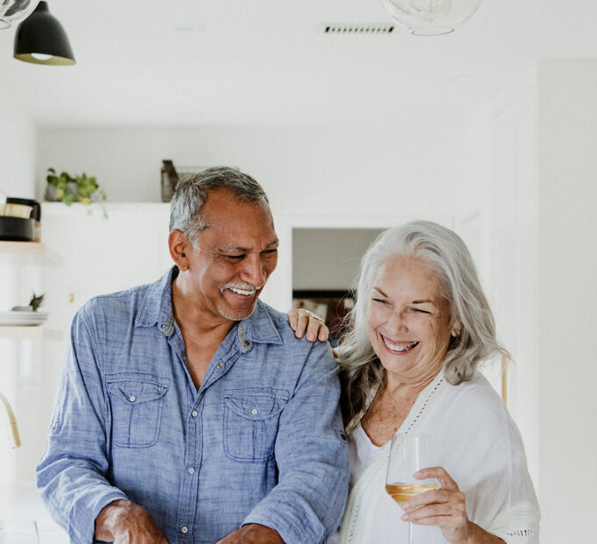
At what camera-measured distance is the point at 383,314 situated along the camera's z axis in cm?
183

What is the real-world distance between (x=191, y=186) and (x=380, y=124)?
403 centimetres

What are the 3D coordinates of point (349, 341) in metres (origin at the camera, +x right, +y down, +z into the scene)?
(0.11, 0.15, 2.04)

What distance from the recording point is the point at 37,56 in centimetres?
299

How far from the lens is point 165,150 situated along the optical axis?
583 cm

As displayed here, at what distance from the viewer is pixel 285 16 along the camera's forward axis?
3.75 meters

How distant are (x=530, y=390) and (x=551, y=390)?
0.13 metres

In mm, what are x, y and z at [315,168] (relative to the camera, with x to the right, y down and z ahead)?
(105, -643, 5906)

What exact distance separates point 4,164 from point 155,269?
1241 mm

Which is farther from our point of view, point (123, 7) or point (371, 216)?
point (371, 216)

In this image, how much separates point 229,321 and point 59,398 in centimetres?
37

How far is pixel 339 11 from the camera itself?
146 inches

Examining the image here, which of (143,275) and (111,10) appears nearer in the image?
(111,10)

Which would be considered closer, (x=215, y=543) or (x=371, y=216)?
(x=215, y=543)

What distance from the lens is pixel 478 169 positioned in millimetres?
5439

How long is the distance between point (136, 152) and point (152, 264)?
719mm

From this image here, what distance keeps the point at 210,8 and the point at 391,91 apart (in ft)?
5.09

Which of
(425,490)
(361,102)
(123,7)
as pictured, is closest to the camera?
(425,490)

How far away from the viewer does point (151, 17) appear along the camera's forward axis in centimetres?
374

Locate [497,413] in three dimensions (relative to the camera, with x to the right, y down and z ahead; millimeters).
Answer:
(376, 268, 1777)

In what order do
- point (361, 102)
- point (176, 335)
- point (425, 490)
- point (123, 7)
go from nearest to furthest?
point (425, 490), point (176, 335), point (123, 7), point (361, 102)

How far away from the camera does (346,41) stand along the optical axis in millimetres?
4092

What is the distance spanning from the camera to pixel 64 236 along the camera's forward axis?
5673 mm
